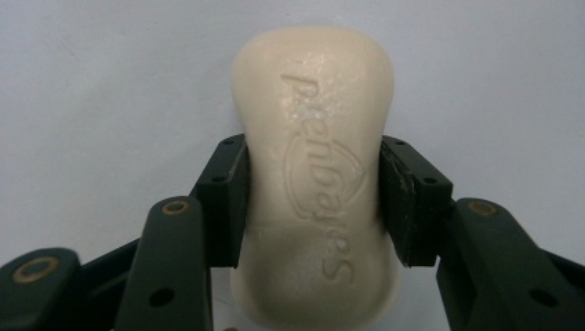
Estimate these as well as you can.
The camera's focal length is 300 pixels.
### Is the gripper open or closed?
Closed around an object

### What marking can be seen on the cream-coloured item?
It has molded lettering running along its length, with a curved outline around the middle letters.

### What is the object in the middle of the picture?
It is a bar of soap.

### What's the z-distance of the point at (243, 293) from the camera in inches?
Roughly 3.5 inches from the viewpoint.

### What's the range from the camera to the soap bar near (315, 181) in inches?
Looks like 3.3 inches.

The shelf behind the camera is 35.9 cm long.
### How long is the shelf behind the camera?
The shelf behind the camera is 35.9 cm long.

